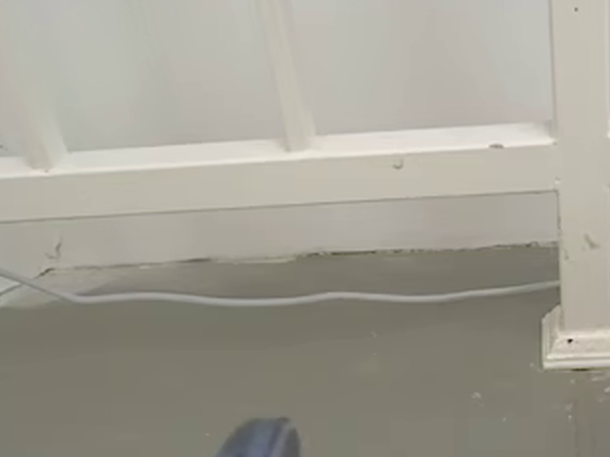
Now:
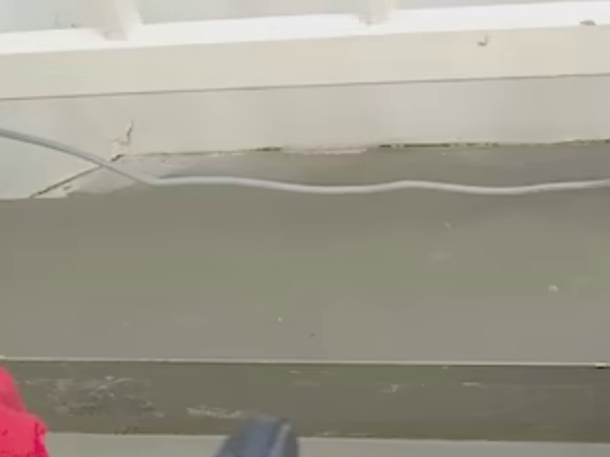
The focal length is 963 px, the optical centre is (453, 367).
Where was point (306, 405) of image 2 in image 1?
out of view
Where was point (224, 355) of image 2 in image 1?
out of view
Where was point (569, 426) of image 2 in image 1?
out of view
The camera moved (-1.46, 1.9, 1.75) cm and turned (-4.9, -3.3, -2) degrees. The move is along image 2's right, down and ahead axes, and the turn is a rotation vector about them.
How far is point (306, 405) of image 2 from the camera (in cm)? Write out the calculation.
Match in image 1: out of view, so can't triangulate
Depth by eye ~ 69.9 cm
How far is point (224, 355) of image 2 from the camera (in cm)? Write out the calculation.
Match in image 1: out of view, so can't triangulate
Depth by eye ~ 68.9 cm
